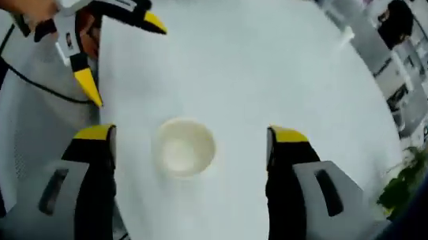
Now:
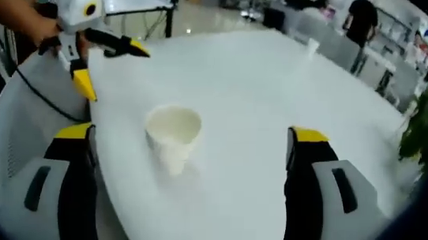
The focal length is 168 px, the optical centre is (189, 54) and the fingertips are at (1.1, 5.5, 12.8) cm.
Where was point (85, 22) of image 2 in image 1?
out of view
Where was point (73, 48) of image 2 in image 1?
[71, 37]
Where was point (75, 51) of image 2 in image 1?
[74, 42]
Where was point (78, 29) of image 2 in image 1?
[78, 8]
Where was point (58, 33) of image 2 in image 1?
[53, 15]
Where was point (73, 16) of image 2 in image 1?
out of view
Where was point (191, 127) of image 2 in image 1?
[203, 147]
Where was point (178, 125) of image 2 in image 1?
[189, 145]
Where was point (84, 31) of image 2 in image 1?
[87, 6]
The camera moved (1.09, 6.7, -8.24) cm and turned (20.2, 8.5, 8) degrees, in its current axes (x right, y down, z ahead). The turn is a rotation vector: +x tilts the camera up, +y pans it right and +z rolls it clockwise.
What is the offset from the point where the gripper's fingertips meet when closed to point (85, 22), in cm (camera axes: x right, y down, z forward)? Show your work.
In image 1: out of view, so can't triangulate
Depth ≈ 24.4 cm
Right of the camera ≈ -17.8 cm
Down from the camera ≈ -5.4 cm
Offset = (right, down, depth) − fingertips = (-17.8, -5.4, 24.4) − (1.1, 5.5, 12.8) = (-18.9, -10.9, 11.6) cm
Between the fingers? no
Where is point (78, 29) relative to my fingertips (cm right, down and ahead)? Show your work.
In image 1: (78, 8)
Lens distortion: noticeable, but triangulation still works here
With the camera's turn undone = (78, 8) rotated by (-20.2, -8.5, -8) degrees = (39, 86)
Disparity in y = 86 − 29 = 57 px
Pixels from centre = 86 − 54 = 32 px
Depth = (focal length × move down − pixels from centre × move ahead) ÷ disparity = (168 × 6.7 − 32 × (-8.24)) ÷ 57 = (1125.6 − (-263.68)) ÷ 57 = 1389.28 ÷ 57 = 24.4 cm
Right of the camera ≈ -19.4 cm
Down from the camera ≈ -4.3 cm
Offset = (right, down, depth) − fingertips = (-19.4, -4.3, 24.4) − (1.1, 5.5, 12.8) = (-20.5, -9.8, 11.6) cm
Between the fingers? no
